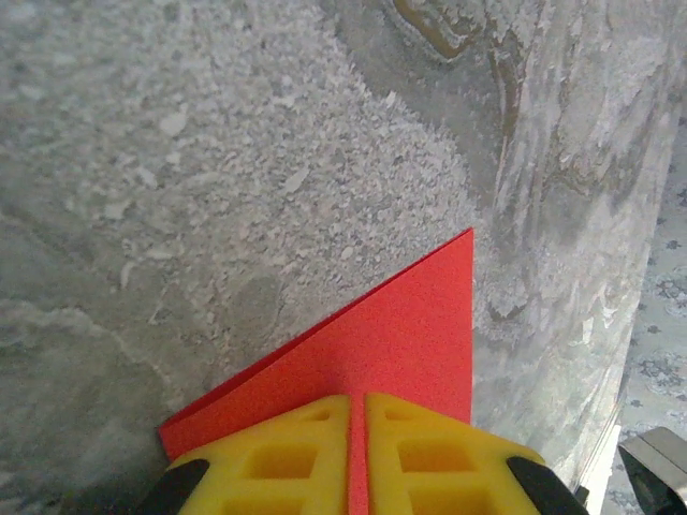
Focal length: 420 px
<question>Check if the paper seen at column 408, row 322 is closer to camera than point column 531, row 374. Write 1 for yes and 0 for no.</question>
<answer>1</answer>
<question>Let me know the depth of point column 198, row 318. Measure in centimeters.</question>
<answer>6.5</answer>
<question>From this vantage point, how far off is point column 652, row 173? Measure in centimeters.</question>
<answer>34.8</answer>
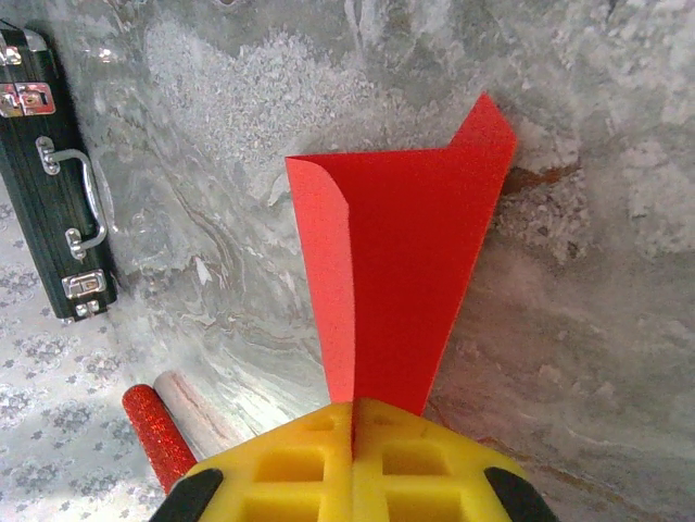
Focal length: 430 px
<question>Check if point column 45, row 107 is closer to camera than the paper seen at column 407, row 250. Write 1 for yes and 0 for no.</question>
<answer>0</answer>
<question>Let me know the depth of point column 98, row 113. Measure in centimeters.</question>
<answer>34.2</answer>
<question>From this vantage point, how far off is point column 212, row 23? Measure in centimeters.</question>
<answer>16.4</answer>
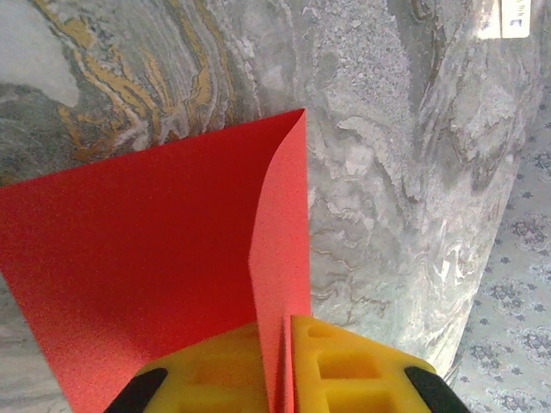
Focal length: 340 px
<question>Check if point column 181, row 118 is closer to camera than point column 449, row 173. Write 1 for yes and 0 for no.</question>
<answer>1</answer>
<question>Let me know the depth of the red paper sheet seen at column 155, row 259. Measure in centimeters.</question>
<answer>9.0</answer>
<question>From this vantage point, how far off is point column 110, row 243? Measure in centimeters.</question>
<answer>8.1</answer>
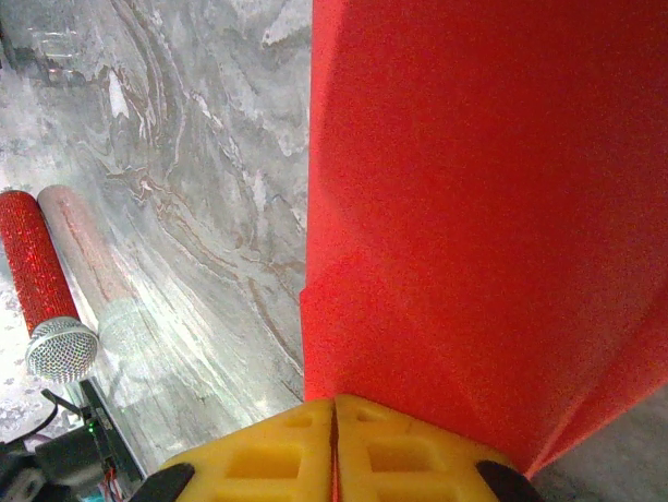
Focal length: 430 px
<question>Check if the red paper seen at column 473, row 212 is closer to camera than point column 148, row 60. Write 1 for yes and 0 for no.</question>
<answer>1</answer>
<question>Let me know the depth of point column 361, row 468. Measure in centimeters.</question>
<answer>6.2</answer>
<question>From this vantage point, how far off is point column 415, row 275? Measure in centimeters.</question>
<answer>6.7</answer>
